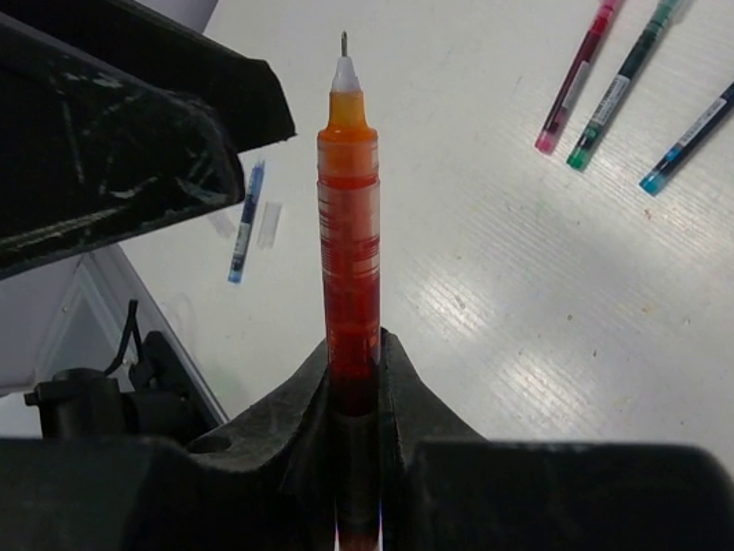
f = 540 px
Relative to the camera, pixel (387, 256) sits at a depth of 0.420m.
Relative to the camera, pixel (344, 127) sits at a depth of 0.078m.
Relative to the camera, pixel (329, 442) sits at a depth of 0.109m.
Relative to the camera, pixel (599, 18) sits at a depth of 0.333m.
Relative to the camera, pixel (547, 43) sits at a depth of 0.356m.
